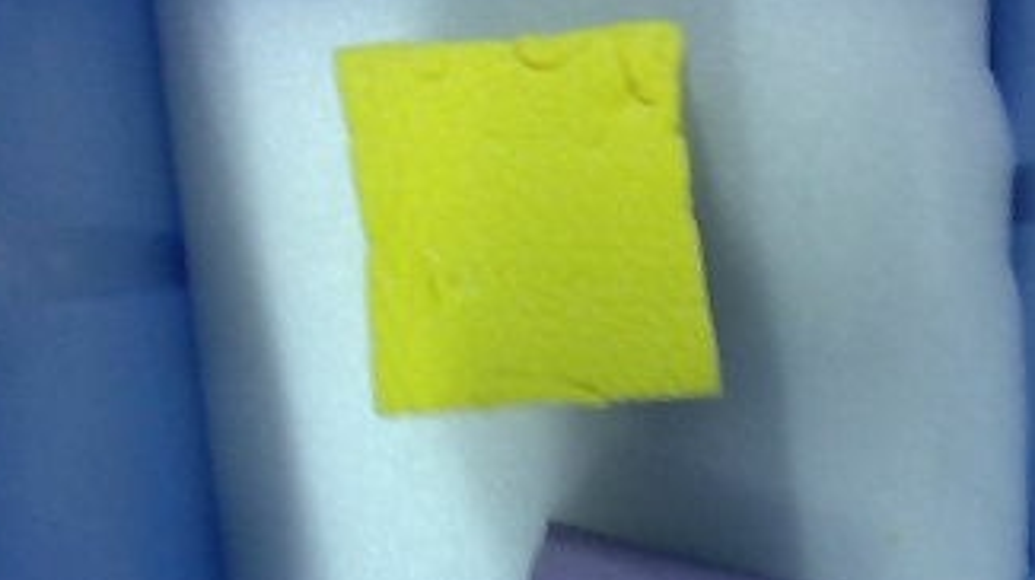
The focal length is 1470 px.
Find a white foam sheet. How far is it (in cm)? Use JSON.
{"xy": [848, 470], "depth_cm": 31.2}
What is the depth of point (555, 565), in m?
0.27
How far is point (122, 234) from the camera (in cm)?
27.7
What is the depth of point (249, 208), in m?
0.30
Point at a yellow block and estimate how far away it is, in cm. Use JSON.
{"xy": [523, 167], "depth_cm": 24.3}
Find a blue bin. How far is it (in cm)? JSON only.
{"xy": [4, 211], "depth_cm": 23.2}
